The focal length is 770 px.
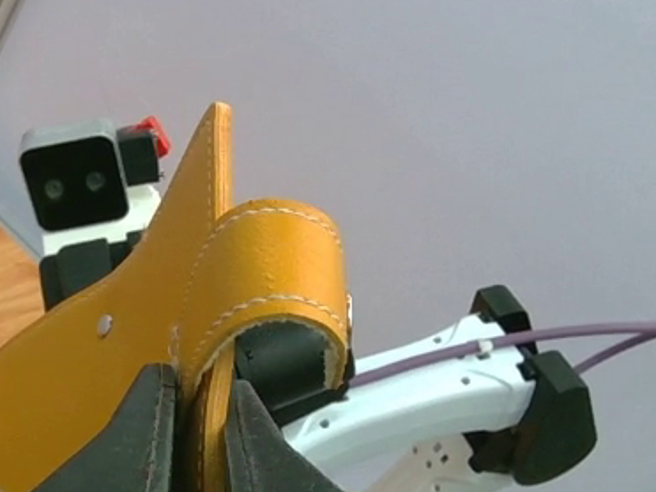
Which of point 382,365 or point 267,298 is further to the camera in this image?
point 382,365

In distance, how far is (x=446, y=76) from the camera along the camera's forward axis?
860 mm

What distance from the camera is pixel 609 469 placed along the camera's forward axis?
0.891 meters

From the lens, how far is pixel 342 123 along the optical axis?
0.905 meters

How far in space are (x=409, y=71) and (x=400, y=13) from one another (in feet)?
0.205

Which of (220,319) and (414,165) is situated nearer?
(220,319)

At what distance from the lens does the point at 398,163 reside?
89.6 centimetres

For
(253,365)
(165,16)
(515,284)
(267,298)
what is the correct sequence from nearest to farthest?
(267,298), (253,365), (515,284), (165,16)

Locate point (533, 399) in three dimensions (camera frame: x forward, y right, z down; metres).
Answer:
(0.495, 0.125, 0.096)

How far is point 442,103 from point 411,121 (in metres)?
0.038

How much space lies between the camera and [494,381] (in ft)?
1.575

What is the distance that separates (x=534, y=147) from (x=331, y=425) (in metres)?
0.501

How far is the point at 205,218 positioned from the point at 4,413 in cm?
8.0

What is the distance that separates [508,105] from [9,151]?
674mm

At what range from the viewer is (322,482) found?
92mm

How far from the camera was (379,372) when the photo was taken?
0.471 m

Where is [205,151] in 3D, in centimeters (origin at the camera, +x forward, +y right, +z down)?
(15.1, -2.5, -1.9)

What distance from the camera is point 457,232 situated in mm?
892

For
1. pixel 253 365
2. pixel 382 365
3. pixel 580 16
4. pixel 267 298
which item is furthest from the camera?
pixel 580 16

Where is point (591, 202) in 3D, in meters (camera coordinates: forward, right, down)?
(0.841, 0.267, -0.043)

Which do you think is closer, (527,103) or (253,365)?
(253,365)

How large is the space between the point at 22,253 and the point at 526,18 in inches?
25.90

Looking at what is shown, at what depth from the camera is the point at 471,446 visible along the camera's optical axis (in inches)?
21.82
